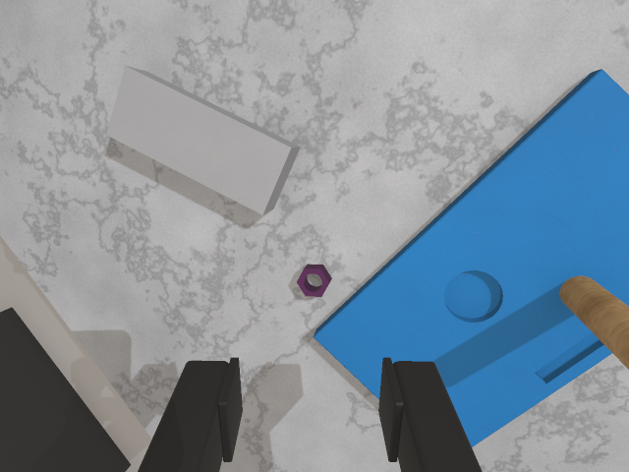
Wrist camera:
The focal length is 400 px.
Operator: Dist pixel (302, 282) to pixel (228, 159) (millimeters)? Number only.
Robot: 61
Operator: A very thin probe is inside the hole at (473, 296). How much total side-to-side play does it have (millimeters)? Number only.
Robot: 22
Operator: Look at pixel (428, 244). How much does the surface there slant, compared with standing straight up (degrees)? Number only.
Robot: 90
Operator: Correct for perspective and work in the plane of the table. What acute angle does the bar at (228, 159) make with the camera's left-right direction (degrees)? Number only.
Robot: 25
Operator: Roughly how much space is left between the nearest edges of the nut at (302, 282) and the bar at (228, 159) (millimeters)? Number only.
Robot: 29
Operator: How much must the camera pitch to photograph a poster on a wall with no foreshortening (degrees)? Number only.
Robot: 72
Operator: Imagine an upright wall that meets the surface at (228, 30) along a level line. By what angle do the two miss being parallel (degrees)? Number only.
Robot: 90
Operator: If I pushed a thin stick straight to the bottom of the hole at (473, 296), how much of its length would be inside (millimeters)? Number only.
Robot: 4
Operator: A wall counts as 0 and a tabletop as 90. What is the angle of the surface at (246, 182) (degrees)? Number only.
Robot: 90
